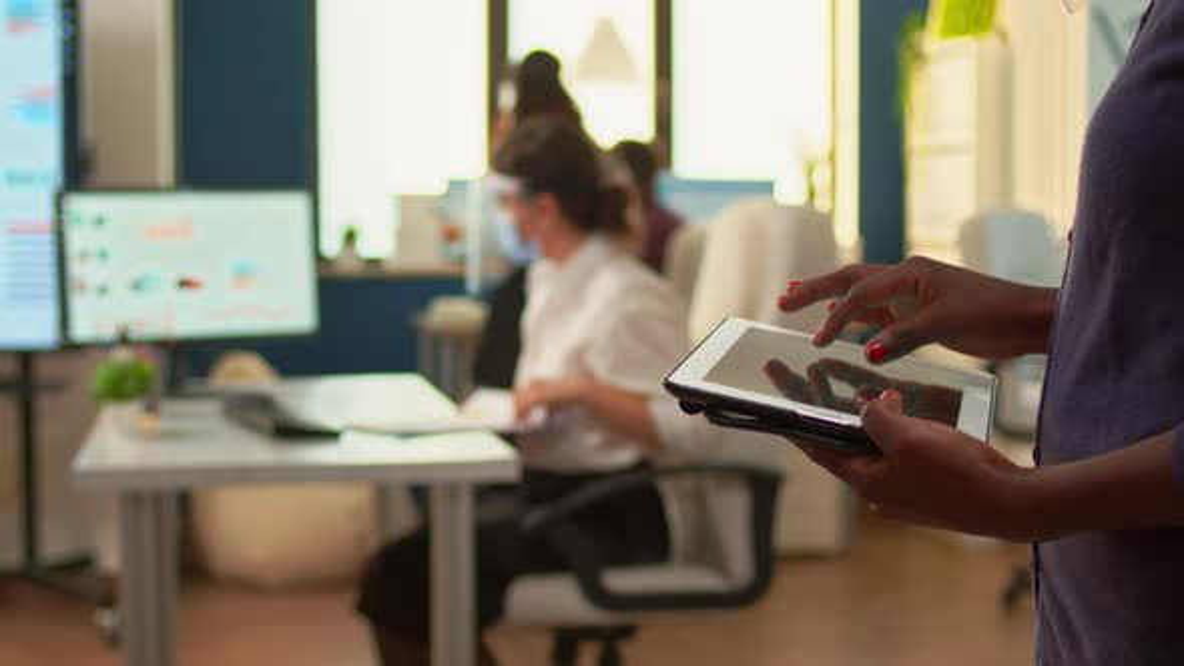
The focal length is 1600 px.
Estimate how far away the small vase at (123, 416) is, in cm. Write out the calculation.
Edges: (97, 415), (140, 415)
Physical size ~ 6.7 cm
Size in pixels = 140 - 97 = 43 px
Distance from the camera = focal length * physical size / size in pixels = 1600 * 6.7 / 43 = 249.3 cm
